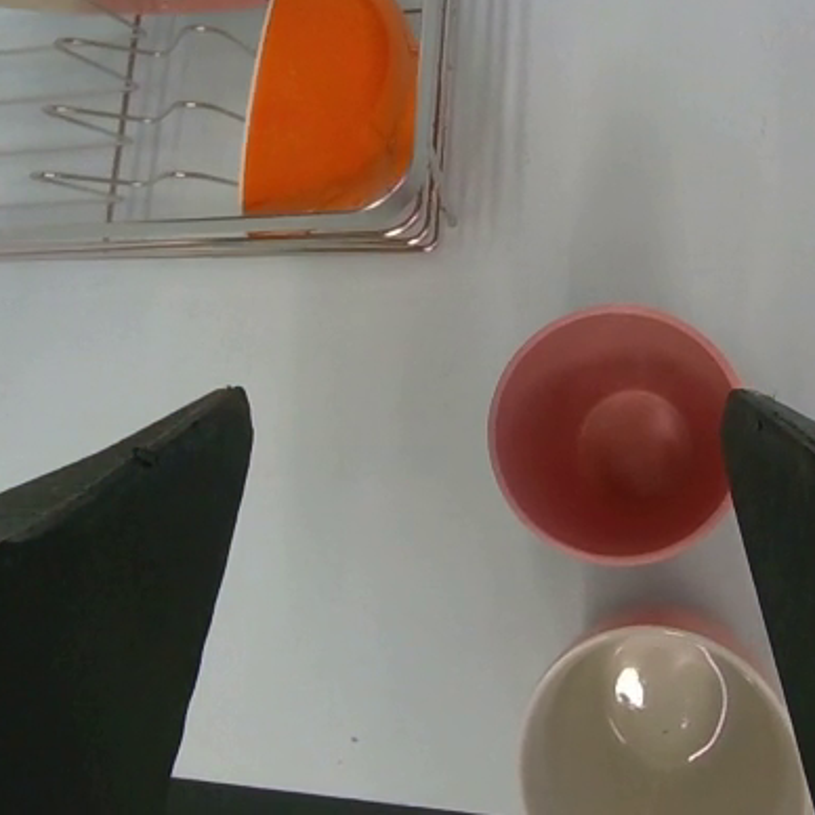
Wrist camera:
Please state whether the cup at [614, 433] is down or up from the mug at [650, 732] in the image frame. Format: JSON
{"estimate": "up"}
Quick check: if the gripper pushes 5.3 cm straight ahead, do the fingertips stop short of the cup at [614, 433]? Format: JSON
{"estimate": true}
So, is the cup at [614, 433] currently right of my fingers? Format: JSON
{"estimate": true}
